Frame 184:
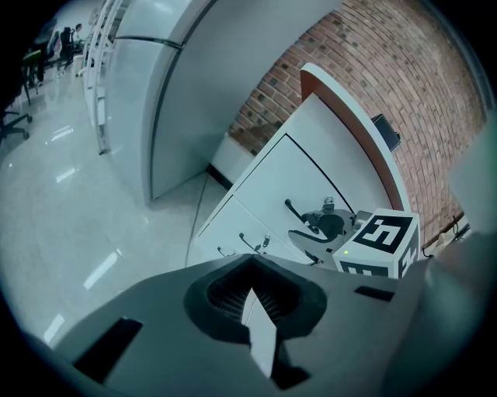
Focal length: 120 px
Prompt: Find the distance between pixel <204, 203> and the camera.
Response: Somewhere near 75.8 centimeters.

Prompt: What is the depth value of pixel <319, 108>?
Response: 14.0 centimeters or so.

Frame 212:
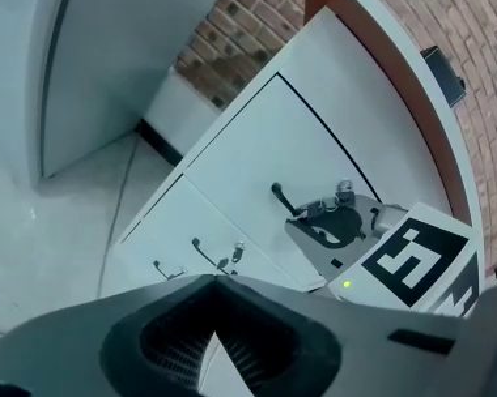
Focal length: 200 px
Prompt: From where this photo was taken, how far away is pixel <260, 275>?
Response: 36.7 centimeters, roughly.

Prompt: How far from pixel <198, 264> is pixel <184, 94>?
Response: I get 64.6 centimeters.

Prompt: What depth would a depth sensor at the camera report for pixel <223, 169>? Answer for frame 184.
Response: Pixel <223, 169> sits about 88.2 centimeters away.

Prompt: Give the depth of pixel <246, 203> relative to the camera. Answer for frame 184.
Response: That's 29.4 centimeters.

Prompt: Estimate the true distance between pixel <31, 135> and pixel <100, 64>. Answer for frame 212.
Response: Approximately 22.1 centimeters.

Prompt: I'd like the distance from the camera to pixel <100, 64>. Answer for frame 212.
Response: It's 30.1 centimeters away.

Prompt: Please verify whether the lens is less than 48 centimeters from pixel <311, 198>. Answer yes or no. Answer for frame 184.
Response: yes

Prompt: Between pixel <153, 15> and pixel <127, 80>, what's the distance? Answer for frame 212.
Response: roughly 21.3 centimeters

